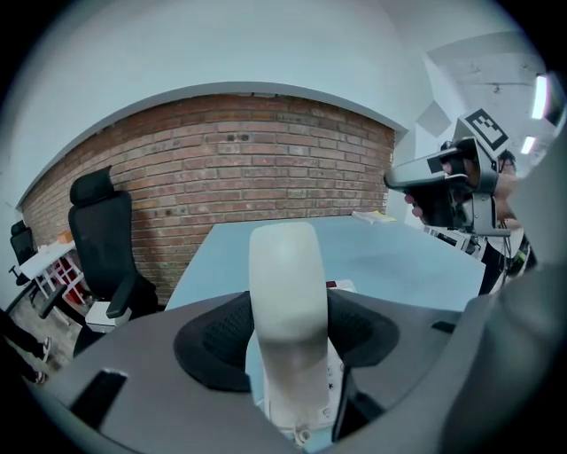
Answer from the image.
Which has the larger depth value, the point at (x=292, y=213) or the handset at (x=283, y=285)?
That's the point at (x=292, y=213).

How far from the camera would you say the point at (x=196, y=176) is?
Somewhere near 58.0 centimetres.

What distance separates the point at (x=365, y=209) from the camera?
It's roughly 89.4 centimetres from the lens.

